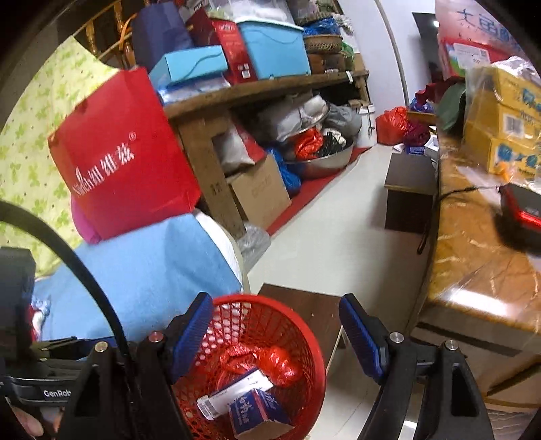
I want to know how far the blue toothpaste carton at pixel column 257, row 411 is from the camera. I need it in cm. 20
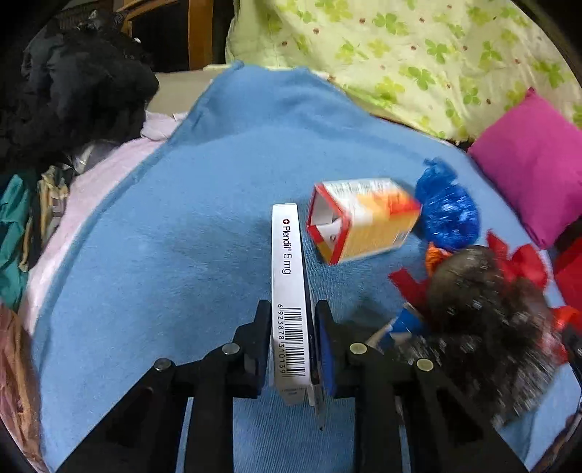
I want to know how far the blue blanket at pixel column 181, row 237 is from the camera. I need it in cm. 18
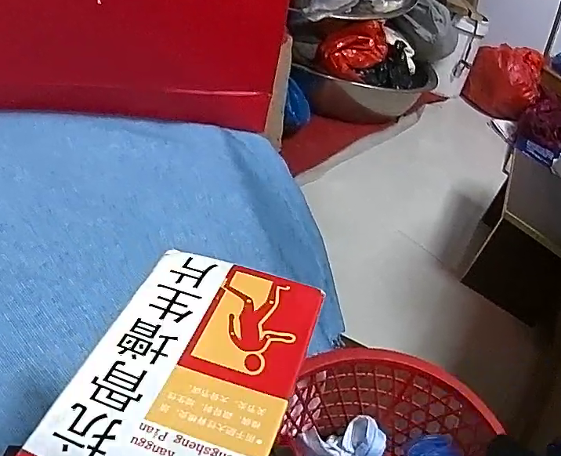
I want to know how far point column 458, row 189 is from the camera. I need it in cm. 128
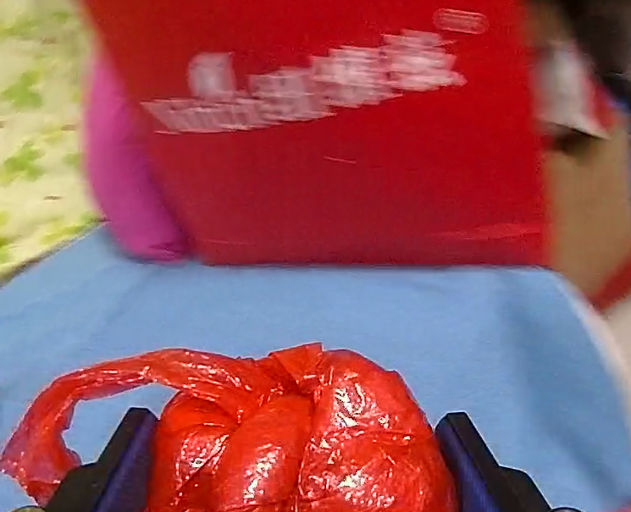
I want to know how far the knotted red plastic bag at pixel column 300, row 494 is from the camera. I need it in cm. 9
